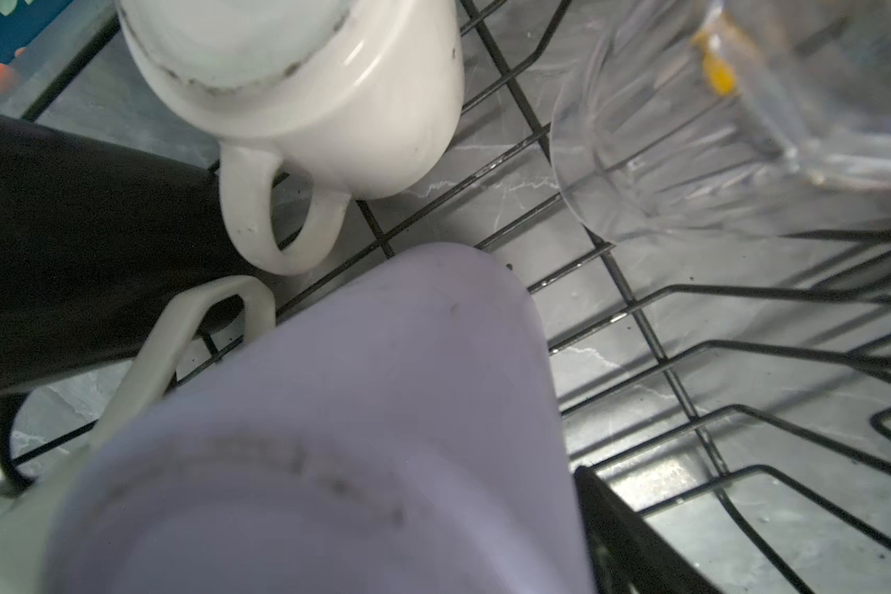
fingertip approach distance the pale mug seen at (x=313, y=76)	2.5 centimeters
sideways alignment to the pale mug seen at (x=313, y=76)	left: 2.1 centimeters
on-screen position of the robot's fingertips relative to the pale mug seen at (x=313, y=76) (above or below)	below
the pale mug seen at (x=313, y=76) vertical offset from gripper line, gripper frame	up: 9.1 centimeters
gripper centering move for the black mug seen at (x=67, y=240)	left: 9.3 centimeters / up: 5.5 centimeters
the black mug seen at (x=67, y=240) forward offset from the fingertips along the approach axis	3.0 centimeters
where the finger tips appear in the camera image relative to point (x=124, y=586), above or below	above
